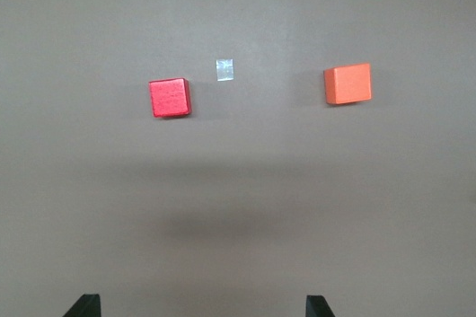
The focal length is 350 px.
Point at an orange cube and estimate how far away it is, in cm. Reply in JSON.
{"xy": [348, 83], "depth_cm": 47.3}
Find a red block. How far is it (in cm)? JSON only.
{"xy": [168, 93], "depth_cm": 47.6}
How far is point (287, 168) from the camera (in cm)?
54.6
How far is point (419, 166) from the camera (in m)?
0.55
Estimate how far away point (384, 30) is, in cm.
50.5
